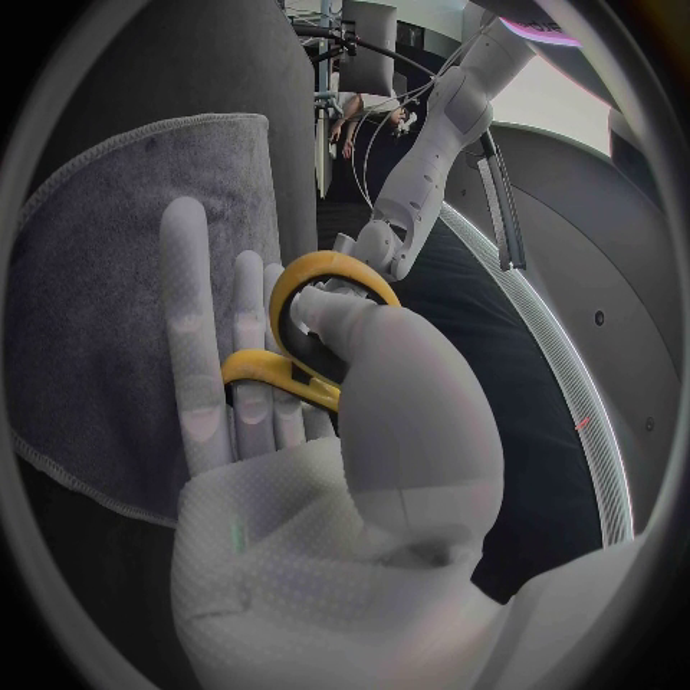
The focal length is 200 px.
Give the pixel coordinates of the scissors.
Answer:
[324,276]

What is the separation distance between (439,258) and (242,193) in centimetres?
176.1

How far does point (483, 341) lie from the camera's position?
1.05 meters

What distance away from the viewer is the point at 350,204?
2201 mm

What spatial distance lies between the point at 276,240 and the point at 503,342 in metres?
1.43

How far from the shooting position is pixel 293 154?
1.041 feet

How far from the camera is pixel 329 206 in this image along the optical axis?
2.17 m

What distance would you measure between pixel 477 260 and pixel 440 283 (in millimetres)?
690

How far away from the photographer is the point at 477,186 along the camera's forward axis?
140.8 cm

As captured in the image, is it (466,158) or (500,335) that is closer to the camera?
(500,335)

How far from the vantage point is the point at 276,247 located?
10.87 inches

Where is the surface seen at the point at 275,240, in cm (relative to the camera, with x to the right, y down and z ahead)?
(-9.8, -12.4, 26.8)

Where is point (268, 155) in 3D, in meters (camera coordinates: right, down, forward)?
(-0.097, -0.202, 0.204)

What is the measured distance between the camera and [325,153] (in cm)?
128.3

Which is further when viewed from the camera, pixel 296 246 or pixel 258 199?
pixel 296 246

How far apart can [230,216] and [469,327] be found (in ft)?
4.47

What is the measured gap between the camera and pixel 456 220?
5.878 feet

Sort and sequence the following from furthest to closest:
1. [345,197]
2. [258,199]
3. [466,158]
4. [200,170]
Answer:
[345,197] → [466,158] → [258,199] → [200,170]
